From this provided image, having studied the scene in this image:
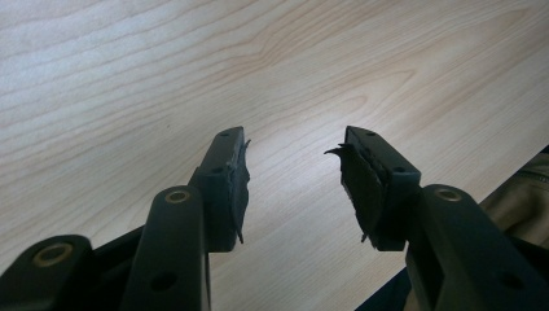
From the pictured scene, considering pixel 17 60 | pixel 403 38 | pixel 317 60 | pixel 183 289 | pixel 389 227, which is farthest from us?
pixel 403 38

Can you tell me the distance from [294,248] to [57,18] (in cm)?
18.3

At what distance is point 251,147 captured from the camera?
0.17 m

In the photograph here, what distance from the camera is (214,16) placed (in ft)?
0.54

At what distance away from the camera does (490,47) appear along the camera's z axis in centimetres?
23.9

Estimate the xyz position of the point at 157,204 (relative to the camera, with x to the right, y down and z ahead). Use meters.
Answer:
(-0.030, 0.013, 0.073)

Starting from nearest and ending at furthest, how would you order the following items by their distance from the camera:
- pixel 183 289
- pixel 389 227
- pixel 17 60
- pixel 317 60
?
pixel 183 289 < pixel 389 227 < pixel 17 60 < pixel 317 60

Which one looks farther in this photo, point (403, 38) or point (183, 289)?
point (403, 38)

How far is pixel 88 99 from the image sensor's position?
14.5 centimetres

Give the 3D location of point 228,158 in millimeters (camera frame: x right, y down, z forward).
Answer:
(-14, 1, 88)

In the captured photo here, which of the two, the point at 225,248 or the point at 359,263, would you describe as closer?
the point at 225,248

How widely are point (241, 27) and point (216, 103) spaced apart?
4.9 centimetres

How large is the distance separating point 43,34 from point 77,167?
6.8 cm

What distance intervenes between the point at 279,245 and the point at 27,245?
0.13 meters

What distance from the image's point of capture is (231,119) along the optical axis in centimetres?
16.9

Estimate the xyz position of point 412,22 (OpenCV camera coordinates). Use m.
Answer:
(0.104, -0.101, 0.212)

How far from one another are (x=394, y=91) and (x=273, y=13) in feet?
0.34

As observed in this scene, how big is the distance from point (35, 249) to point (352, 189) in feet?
0.29

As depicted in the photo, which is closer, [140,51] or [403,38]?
[140,51]

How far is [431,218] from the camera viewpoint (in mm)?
67

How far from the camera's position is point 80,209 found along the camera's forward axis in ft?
0.47

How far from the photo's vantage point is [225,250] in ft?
0.28

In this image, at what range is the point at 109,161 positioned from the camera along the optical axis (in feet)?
0.49
